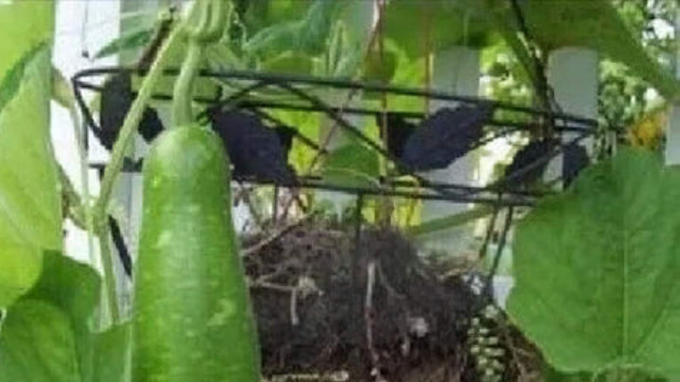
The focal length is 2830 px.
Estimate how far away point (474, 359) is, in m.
2.021
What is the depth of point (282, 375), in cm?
200.9
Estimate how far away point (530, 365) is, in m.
2.039
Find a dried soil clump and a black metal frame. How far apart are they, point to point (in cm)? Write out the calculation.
Dried soil clump: at (377, 374), depth ≈ 198.8 cm
Black metal frame: at (361, 109), depth ≈ 212.7 cm
Gap across the image ≈ 20.2 cm
Depth gap = 212.7 − 198.8 = 13.9 cm
Total distance = √(gap across the image² + depth gap²) = √(20.2² + 13.9²) = 24.5 cm
